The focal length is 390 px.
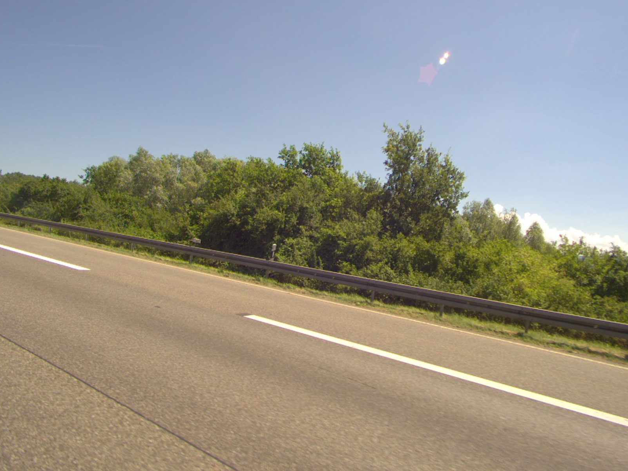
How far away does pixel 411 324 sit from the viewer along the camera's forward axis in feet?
29.1

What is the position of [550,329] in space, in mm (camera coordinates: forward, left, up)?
(10018, -6309, -2429)

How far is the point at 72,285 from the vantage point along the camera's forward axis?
8.37 metres

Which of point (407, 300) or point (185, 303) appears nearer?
point (185, 303)

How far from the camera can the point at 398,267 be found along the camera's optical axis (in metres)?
13.7

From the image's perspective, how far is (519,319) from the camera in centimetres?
881

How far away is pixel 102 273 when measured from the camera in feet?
34.8

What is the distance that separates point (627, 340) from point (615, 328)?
304 mm

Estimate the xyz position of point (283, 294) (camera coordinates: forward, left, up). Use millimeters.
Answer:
(11014, 868, -1626)

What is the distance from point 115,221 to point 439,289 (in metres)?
21.7

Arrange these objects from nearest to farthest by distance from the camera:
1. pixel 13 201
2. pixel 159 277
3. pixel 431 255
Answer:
pixel 159 277
pixel 431 255
pixel 13 201

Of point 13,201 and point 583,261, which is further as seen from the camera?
point 13,201

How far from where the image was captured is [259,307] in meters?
8.53

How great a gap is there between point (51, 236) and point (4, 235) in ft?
7.44

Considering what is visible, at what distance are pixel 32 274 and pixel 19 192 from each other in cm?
3136

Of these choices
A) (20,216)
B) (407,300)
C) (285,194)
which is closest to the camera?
(407,300)

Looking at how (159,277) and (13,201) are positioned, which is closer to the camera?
(159,277)

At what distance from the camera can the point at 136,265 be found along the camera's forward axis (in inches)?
538

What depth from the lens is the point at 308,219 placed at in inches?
702

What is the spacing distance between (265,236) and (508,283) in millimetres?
9887

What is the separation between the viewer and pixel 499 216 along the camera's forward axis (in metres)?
65.0

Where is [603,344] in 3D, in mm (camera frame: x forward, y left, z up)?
(8711, -6767, -2453)

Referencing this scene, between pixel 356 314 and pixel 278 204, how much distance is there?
30.9ft
